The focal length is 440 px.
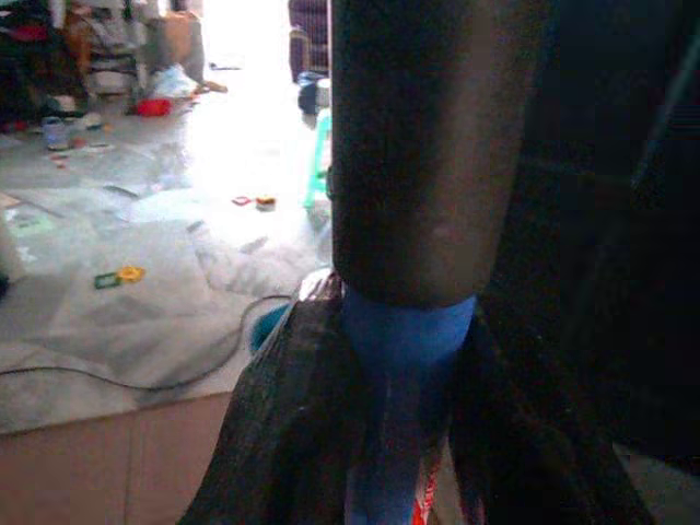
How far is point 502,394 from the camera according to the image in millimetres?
63

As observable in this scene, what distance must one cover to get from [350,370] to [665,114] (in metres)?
0.84

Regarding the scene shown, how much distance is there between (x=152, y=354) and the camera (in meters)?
1.06

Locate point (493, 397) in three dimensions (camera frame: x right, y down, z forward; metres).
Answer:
(0.021, 0.021, 0.064)

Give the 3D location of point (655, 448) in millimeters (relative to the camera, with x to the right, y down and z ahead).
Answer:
(624, 396, 903)

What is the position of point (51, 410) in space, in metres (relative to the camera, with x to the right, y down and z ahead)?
(-0.626, 0.324, 0.920)

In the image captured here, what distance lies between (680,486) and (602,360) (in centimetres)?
28.0

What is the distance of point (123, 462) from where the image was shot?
84.5 cm

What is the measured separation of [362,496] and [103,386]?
1076 mm

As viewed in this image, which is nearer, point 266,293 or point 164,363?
point 164,363

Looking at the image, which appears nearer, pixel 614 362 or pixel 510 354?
pixel 510 354

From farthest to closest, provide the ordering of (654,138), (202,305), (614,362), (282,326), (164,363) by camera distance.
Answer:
(202,305) > (164,363) > (614,362) > (654,138) > (282,326)

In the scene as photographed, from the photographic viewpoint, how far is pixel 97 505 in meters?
0.79

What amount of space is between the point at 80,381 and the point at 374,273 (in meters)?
1.14

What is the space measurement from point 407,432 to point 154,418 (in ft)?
3.27

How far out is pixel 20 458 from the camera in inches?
33.06

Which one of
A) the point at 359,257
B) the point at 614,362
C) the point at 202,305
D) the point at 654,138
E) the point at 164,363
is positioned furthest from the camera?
the point at 202,305

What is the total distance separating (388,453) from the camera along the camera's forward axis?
0.08 metres

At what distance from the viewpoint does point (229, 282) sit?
1.32 metres

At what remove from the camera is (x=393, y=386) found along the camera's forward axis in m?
0.07

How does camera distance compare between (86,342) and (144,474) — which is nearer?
(144,474)

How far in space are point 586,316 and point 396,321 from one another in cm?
94.6

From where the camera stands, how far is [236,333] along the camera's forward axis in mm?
1147
